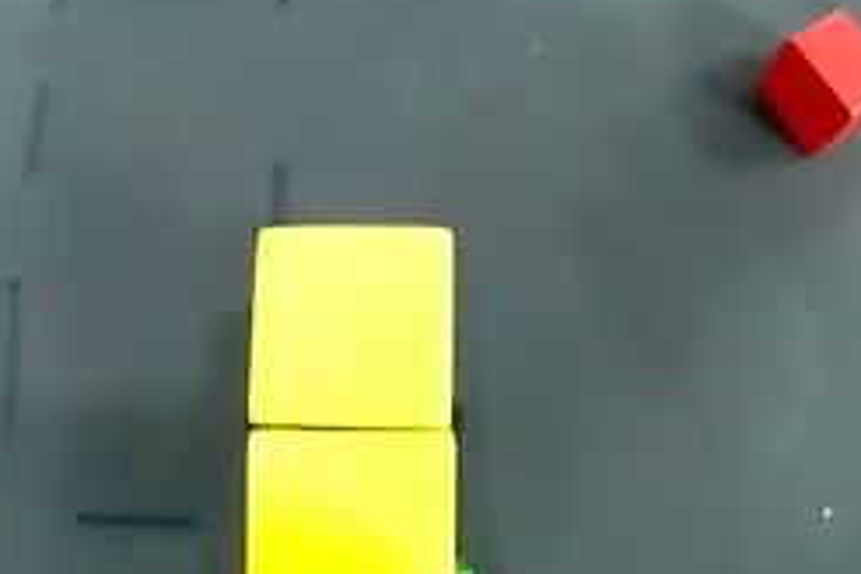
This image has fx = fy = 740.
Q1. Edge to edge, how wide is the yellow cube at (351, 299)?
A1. 3.0 cm

